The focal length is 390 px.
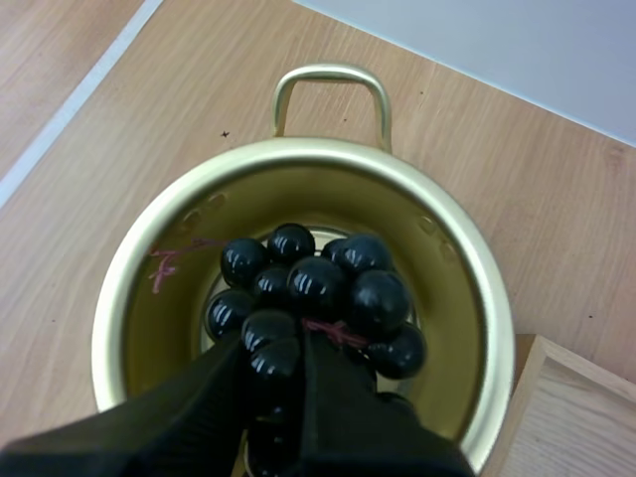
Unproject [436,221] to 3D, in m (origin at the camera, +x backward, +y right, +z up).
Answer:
(-0.166, 0.050, 0.009)

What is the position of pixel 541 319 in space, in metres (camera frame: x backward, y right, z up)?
(-0.218, 0.126, -0.044)

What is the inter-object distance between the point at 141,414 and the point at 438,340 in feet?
0.511

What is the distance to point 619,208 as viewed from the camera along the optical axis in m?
0.235

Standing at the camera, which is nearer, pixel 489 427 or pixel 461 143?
pixel 489 427

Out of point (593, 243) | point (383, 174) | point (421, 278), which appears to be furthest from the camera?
point (593, 243)

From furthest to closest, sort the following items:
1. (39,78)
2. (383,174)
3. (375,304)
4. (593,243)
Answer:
(39,78) > (593,243) > (383,174) > (375,304)

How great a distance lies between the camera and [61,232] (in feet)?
0.773

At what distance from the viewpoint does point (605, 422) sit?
0.641 feet

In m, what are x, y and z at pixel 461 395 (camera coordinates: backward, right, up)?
(-0.155, 0.057, -0.062)

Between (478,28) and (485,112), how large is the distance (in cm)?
7.0

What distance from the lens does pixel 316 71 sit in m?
0.159

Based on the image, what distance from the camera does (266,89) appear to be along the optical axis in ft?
0.855

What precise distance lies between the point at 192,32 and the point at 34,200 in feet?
0.512

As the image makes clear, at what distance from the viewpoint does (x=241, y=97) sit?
25.9cm

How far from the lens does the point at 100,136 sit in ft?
0.828

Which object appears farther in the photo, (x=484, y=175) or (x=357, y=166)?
(x=484, y=175)

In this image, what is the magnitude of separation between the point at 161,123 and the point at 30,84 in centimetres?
10.0

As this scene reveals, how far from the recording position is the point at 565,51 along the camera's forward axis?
26.7cm

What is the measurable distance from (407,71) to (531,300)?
0.169m

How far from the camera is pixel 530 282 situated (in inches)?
8.82

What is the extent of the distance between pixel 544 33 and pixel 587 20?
3.4cm

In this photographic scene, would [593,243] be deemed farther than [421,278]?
Yes
